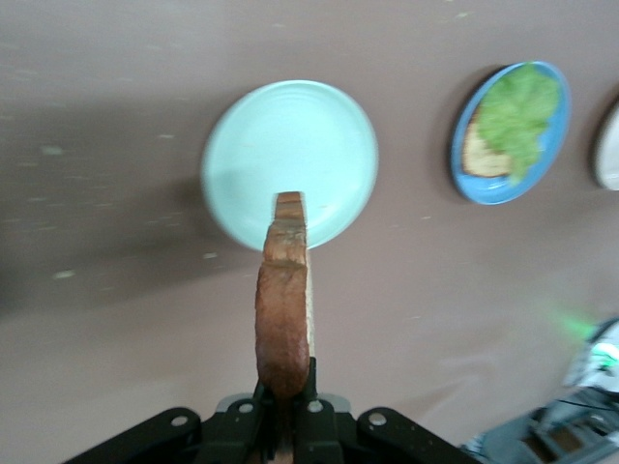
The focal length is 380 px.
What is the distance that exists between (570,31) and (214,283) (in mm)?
579

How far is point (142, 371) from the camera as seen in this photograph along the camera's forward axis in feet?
1.618

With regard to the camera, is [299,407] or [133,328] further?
[133,328]

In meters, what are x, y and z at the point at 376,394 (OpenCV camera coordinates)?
(0.120, 0.298, 0.699)

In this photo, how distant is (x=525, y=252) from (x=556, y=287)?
15.8 centimetres

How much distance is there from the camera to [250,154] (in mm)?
412

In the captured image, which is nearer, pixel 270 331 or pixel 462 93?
pixel 270 331

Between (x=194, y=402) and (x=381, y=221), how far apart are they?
14.95 inches

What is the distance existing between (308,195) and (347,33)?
0.184 meters

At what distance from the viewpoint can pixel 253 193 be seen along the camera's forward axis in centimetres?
43.2

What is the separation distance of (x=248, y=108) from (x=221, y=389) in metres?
0.404

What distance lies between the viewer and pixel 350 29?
399mm

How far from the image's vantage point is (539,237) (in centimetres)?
66.8

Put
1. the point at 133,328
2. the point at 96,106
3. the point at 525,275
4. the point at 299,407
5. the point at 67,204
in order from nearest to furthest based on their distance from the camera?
the point at 299,407 < the point at 96,106 < the point at 67,204 < the point at 133,328 < the point at 525,275

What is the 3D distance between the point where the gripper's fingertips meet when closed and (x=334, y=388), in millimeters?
526

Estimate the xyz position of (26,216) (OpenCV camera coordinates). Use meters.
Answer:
(-0.282, -0.020, 0.367)

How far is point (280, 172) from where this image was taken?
436 millimetres

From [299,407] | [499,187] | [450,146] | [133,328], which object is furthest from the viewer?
[499,187]

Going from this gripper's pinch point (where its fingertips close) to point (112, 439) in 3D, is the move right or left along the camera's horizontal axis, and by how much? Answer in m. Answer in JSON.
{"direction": "left", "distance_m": 0.044}

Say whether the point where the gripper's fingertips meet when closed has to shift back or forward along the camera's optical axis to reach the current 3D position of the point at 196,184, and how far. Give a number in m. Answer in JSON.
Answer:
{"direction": "forward", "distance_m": 0.249}

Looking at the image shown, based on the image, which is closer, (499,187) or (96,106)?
(96,106)

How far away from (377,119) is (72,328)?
438 millimetres

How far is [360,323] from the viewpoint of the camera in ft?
1.967

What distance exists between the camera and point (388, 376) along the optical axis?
0.687 m

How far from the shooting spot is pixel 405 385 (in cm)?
72.0

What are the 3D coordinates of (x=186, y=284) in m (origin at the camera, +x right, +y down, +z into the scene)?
(-0.156, 0.060, 0.461)

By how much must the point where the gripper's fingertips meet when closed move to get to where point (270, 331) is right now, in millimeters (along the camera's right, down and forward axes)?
(-4, -30, -36)
